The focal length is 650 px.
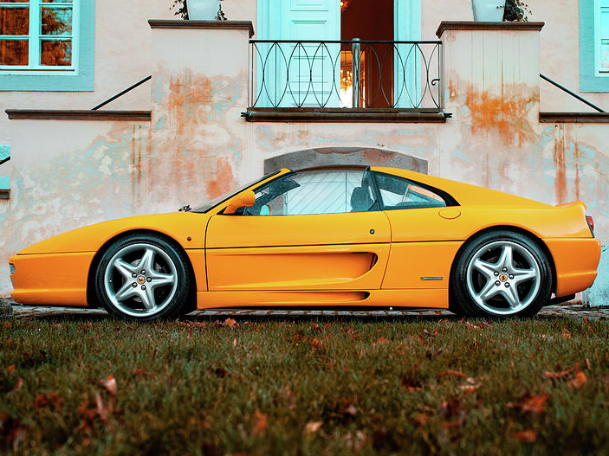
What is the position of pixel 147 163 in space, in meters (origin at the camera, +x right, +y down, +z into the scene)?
(-1.97, -0.81, 8.19)

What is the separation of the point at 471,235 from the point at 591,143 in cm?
394

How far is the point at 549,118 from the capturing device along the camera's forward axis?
8131 mm

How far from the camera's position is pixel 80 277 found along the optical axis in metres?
5.20

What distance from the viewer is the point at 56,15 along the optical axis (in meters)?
11.0

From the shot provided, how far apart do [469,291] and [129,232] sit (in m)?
2.76

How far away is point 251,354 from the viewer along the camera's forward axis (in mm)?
3117

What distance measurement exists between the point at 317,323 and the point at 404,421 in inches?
108

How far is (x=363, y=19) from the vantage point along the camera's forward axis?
624 inches

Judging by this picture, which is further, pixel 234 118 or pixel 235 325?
pixel 234 118

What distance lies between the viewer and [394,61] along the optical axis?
1063cm

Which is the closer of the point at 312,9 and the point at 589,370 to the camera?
the point at 589,370

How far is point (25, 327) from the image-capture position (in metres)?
4.46

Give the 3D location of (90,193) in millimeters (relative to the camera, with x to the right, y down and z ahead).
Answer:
(-2676, -434, 8164)

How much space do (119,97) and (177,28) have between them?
2.88m

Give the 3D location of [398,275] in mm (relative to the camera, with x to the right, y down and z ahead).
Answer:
(737, 375, 5057)

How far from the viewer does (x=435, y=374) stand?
8.63 feet

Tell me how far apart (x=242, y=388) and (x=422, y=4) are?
32.2ft

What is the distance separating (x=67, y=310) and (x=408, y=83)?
6530 millimetres

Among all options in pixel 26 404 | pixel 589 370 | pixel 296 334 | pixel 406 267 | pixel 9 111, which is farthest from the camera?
pixel 9 111

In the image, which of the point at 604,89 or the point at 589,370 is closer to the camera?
the point at 589,370

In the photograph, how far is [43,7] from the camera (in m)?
11.0

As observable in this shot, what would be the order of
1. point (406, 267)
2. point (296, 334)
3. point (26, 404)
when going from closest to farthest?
point (26, 404) < point (296, 334) < point (406, 267)
